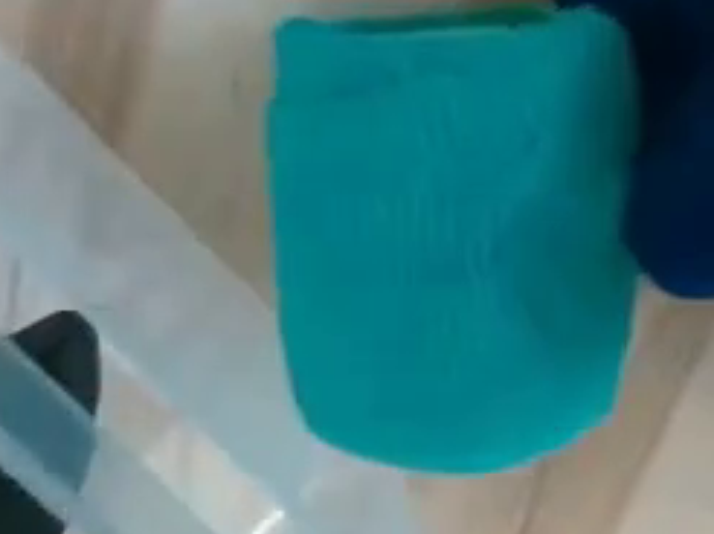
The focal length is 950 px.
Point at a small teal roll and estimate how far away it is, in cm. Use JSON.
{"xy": [454, 236], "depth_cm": 10.4}
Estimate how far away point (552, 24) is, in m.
0.102
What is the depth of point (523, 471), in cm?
16.4
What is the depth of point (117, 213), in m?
0.145
